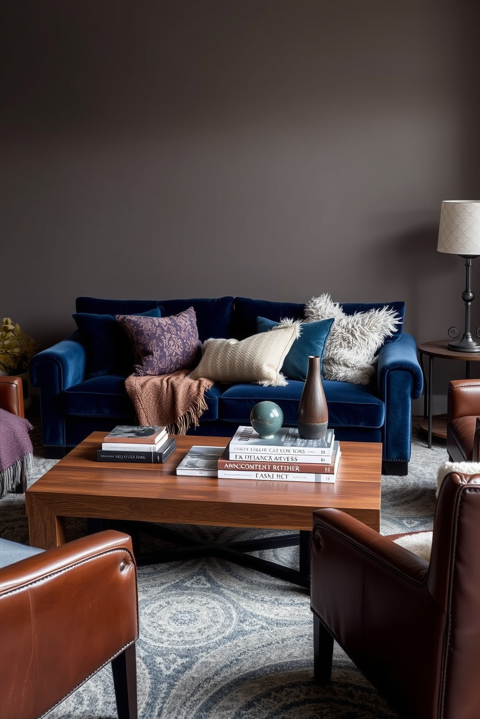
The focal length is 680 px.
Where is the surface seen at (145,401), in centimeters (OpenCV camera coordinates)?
(-49, 22, 357)

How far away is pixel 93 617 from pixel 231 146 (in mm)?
3640

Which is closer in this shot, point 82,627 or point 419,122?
point 82,627

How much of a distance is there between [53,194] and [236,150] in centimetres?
131

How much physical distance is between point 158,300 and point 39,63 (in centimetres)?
179

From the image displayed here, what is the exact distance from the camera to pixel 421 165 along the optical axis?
173 inches

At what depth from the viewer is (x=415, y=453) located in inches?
152

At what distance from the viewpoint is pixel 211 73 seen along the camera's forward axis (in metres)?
4.45

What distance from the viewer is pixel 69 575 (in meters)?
1.42

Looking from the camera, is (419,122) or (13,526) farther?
(419,122)

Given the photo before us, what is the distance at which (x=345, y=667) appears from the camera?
195 centimetres

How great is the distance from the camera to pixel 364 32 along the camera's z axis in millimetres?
4273

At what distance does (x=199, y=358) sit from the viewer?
398 centimetres

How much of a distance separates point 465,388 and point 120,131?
9.52ft

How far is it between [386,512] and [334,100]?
8.89ft

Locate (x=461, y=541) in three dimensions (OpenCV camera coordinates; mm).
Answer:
(401, 330, 1230)

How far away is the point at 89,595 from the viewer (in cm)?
148

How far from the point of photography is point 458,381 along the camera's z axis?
312cm

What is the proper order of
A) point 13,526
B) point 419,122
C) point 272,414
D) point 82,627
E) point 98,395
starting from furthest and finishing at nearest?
point 419,122 → point 98,395 → point 13,526 → point 272,414 → point 82,627

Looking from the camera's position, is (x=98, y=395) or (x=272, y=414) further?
(x=98, y=395)

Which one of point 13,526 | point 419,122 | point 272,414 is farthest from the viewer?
point 419,122

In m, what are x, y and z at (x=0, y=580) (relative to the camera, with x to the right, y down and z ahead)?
(-0.46, 0.42, 1.29)

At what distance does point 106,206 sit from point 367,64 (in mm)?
1947
